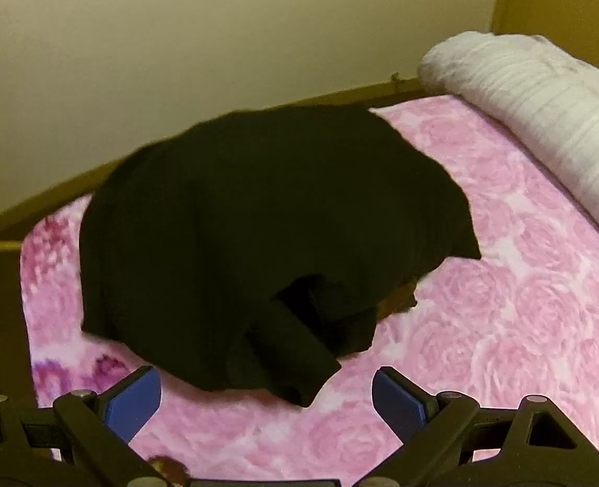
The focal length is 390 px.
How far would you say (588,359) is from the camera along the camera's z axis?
14.19 inches

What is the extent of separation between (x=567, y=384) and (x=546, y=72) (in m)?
0.595

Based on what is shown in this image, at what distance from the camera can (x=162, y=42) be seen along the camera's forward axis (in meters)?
1.084

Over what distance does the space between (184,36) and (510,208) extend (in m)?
1.081

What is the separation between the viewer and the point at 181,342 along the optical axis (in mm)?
290

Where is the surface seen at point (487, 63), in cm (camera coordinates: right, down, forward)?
(37.0, -35.6, 64.3)

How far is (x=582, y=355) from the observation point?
0.364 meters

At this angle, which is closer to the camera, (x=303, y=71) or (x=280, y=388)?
(x=280, y=388)

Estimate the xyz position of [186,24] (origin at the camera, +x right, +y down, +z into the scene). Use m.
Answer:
(-0.337, -0.708, 1.077)

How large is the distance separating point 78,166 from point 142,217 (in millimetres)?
1164

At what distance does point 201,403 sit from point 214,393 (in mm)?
15

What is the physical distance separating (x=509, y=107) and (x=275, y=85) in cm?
99.4

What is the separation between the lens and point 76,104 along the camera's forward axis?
1085mm

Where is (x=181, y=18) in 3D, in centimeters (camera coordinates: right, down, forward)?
(-34.7, -72.1, 105.3)

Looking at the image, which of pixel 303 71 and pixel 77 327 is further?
pixel 303 71

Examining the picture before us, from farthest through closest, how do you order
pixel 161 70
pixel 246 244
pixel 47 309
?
1. pixel 161 70
2. pixel 47 309
3. pixel 246 244

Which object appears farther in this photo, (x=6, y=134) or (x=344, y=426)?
(x=6, y=134)

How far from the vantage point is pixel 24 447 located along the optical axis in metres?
0.053

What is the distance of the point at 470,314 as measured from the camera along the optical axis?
396 mm

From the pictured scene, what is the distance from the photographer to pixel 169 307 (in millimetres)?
296

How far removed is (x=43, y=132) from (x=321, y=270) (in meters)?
1.251

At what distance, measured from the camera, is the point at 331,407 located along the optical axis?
329 mm

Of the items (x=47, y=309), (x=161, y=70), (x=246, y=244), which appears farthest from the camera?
(x=161, y=70)
